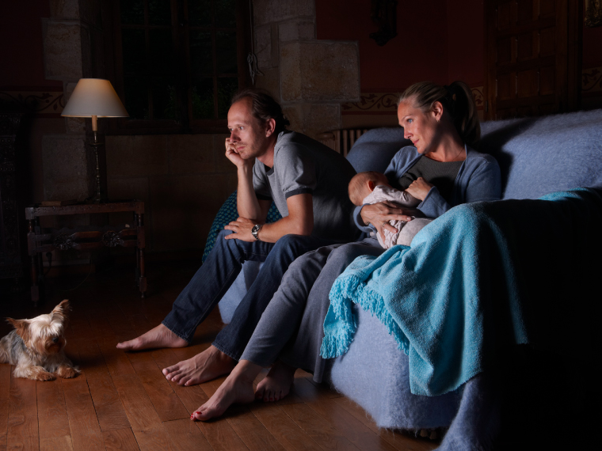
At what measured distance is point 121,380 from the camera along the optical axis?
2.02 meters

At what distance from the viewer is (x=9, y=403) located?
1.84 meters

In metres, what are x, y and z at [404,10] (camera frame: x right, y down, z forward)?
(0.84, -1.75, 4.69)

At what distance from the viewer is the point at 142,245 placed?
3.33 metres

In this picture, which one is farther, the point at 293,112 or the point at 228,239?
the point at 293,112

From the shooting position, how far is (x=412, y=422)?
56.9 inches

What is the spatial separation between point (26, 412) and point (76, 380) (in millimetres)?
290

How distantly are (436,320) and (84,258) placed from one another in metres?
3.26

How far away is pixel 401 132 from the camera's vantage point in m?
2.72

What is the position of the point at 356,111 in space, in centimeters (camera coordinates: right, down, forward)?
(44, -91, 459)

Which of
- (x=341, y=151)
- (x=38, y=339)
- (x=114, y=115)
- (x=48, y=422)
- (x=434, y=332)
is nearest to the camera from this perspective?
(x=434, y=332)

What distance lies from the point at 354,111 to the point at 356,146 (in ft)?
6.15

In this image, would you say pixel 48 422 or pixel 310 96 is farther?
pixel 310 96

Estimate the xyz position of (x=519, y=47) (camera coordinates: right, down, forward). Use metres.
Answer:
(1.56, -1.27, 4.13)

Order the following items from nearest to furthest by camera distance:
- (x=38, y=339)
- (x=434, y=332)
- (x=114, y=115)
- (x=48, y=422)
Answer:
(x=434, y=332), (x=48, y=422), (x=38, y=339), (x=114, y=115)

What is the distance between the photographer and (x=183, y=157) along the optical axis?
14.6 feet

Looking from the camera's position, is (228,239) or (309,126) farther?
(309,126)

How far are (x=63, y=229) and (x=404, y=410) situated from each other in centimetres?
242

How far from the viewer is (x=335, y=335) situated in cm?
168

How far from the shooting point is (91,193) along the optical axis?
4017mm

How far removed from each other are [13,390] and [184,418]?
69 cm

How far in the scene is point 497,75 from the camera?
14.2ft

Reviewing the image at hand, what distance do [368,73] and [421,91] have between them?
2.76 meters
